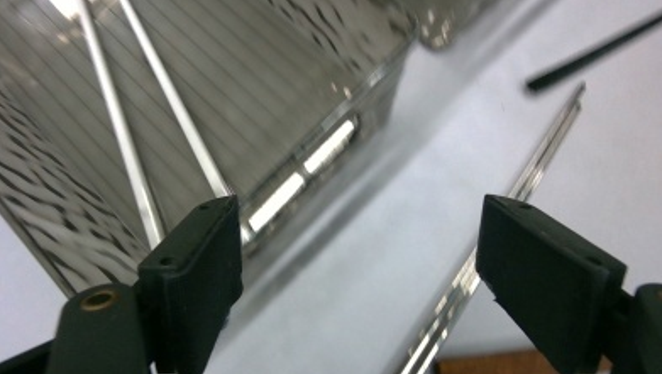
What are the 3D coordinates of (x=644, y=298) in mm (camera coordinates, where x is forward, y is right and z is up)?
(61, 53, -19)

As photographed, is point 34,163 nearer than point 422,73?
Yes

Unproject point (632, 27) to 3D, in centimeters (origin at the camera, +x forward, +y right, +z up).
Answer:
(21.1, 17.3, 9.1)

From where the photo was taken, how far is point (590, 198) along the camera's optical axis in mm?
191

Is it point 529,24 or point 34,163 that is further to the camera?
point 529,24

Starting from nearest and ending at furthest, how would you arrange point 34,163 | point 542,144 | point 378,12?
point 378,12 < point 34,163 < point 542,144

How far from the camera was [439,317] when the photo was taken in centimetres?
18.2

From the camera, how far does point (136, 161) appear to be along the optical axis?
0.663 feet

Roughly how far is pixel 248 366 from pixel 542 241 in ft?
0.52

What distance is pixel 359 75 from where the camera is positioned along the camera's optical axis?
204 millimetres

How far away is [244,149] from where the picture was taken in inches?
8.07

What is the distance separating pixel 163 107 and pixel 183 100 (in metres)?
0.01

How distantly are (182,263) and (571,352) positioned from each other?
0.07 m

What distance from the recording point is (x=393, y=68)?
13.7cm

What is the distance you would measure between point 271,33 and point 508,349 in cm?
21.5

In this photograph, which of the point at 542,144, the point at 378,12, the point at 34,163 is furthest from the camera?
the point at 542,144

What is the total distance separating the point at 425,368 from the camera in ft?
0.58

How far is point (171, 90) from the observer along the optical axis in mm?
212

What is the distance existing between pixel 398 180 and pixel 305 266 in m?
0.07

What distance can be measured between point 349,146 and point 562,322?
0.12m

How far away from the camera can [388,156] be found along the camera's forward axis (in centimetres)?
20.2

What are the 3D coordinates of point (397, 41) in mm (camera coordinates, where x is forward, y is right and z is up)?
(149, 27, 59)

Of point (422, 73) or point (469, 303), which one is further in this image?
point (422, 73)
